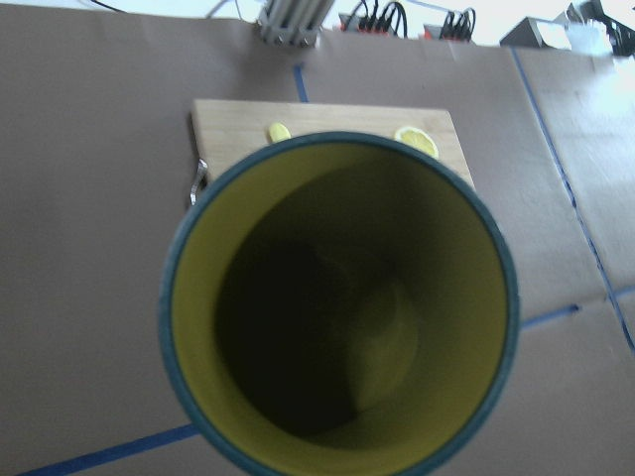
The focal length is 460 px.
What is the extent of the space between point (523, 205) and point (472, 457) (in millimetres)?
322

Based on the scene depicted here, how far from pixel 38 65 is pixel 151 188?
0.477 ft

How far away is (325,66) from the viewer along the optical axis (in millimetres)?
537

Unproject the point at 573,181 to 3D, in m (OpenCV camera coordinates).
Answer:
(0.370, -0.085, 0.666)

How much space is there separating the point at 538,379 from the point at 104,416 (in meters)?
0.444

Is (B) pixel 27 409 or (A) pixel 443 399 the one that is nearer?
(A) pixel 443 399

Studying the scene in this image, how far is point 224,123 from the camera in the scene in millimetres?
442

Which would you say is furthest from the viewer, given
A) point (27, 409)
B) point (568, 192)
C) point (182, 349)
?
point (568, 192)

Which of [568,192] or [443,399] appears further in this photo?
[568,192]

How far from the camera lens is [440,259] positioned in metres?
0.133

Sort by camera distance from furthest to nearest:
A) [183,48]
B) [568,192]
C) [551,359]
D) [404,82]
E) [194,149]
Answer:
1. [568,192]
2. [404,82]
3. [551,359]
4. [183,48]
5. [194,149]

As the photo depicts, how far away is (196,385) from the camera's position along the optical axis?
0.094 meters

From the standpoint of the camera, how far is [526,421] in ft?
1.621

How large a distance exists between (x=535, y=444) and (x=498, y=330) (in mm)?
471

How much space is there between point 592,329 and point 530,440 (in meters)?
0.184

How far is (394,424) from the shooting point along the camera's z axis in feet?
0.404

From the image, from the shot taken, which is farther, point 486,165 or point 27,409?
point 486,165

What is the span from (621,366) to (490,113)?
1.213ft

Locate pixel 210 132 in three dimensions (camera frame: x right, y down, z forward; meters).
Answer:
(-0.100, -0.101, 0.431)

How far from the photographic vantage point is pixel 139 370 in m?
0.358

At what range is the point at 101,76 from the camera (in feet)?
1.386

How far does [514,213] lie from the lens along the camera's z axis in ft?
1.941

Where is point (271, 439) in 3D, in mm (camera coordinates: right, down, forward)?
(-11, 47, 108)
